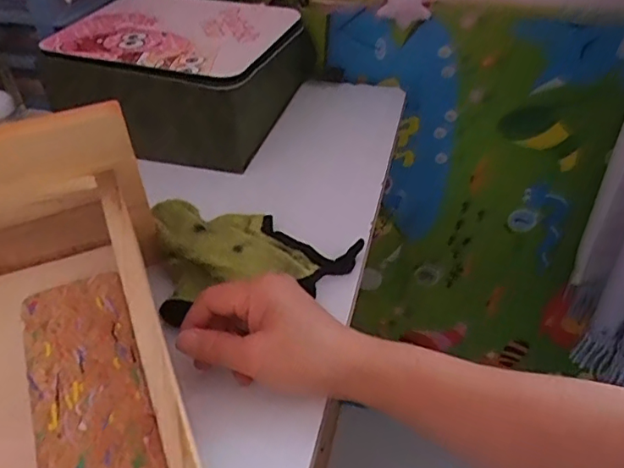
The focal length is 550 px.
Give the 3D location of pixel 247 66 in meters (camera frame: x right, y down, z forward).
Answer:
(-0.057, -0.150, 0.489)

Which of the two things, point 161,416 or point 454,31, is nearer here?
point 161,416

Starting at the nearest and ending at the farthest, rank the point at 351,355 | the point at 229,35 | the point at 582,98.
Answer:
the point at 351,355 → the point at 229,35 → the point at 582,98

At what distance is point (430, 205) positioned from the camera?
0.790m

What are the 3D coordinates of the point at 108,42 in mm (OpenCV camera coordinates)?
(-196, -185, 532)

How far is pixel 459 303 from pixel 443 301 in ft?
0.085

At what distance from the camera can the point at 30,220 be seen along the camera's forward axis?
0.351 m

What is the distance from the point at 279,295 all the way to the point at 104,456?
12.7cm

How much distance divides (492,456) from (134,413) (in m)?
0.205

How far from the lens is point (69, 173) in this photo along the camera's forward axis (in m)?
0.351

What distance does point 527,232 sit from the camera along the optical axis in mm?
772

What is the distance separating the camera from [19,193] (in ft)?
1.123

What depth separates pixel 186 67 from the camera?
48.5 cm

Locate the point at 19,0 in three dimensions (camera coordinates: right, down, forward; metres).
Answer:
(-0.302, -0.242, 0.572)

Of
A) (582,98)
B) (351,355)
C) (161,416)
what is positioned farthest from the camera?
(582,98)

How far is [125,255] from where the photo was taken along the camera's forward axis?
1.062 ft

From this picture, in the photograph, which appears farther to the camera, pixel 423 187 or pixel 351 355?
pixel 423 187

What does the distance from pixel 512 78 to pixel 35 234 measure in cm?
53.3

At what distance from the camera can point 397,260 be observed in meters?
0.872

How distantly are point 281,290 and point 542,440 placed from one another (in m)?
0.174

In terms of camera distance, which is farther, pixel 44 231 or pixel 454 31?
pixel 454 31

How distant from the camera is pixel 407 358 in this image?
33.8 cm

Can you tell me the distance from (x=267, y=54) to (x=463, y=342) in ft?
2.133
